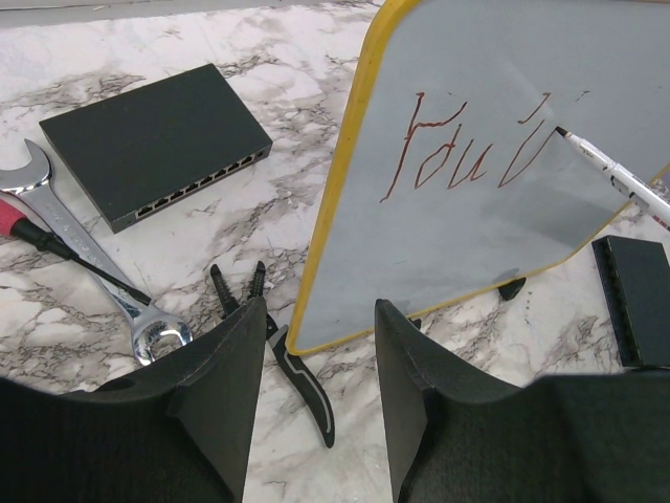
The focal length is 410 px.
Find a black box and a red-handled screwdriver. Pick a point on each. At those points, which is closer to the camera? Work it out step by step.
Black box: pixel (144, 147), depth ≈ 34.1 cm
Red-handled screwdriver: pixel (15, 224), depth ≈ 29.4 cm
Depths: 29.4 < 34.1
Closer to the camera: red-handled screwdriver
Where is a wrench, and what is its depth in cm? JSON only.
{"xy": [28, 183], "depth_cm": 31.6}
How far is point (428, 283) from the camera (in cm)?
32.9
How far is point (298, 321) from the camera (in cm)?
27.8
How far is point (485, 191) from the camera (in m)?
0.24
